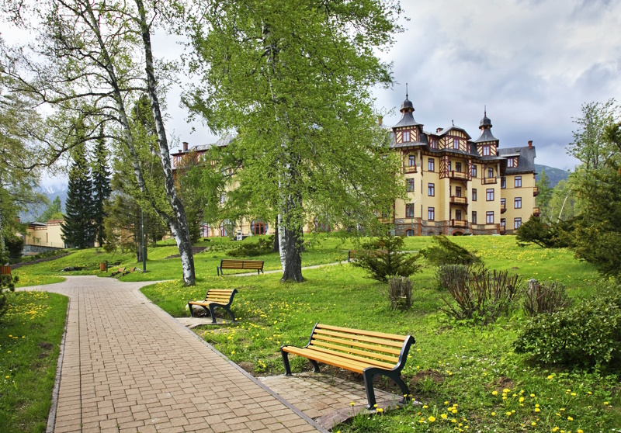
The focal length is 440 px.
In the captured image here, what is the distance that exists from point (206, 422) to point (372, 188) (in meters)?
10.2

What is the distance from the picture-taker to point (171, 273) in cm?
2511

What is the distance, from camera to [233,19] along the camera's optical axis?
43.7 feet

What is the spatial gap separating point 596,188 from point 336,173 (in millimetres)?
6490

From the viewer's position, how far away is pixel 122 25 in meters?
16.3

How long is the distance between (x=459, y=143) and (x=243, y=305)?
1861 inches

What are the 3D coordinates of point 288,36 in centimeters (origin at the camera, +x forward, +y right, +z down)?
(1226, -62, -501)

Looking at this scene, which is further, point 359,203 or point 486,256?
point 486,256

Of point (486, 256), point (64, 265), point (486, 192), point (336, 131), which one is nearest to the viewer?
point (336, 131)

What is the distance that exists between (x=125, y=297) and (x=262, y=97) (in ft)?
27.8

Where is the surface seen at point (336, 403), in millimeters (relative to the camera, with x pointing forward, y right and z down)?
(4789, 283, 2034)

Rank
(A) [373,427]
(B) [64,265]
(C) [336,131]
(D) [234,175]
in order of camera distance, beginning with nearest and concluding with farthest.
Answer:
(A) [373,427]
(C) [336,131]
(D) [234,175]
(B) [64,265]

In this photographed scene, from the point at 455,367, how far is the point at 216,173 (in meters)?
19.8

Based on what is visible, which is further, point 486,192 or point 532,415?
point 486,192

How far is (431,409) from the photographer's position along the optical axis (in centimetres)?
444

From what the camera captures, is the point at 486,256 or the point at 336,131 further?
the point at 486,256

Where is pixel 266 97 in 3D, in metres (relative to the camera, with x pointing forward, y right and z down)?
(12.22, -1.22, -3.31)

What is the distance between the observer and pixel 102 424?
428 cm

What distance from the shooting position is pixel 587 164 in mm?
34438

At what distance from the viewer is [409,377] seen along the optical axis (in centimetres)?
540

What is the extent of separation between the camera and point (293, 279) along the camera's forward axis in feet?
51.2

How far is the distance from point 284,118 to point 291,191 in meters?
2.10

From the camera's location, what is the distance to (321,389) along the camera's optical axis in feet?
17.5
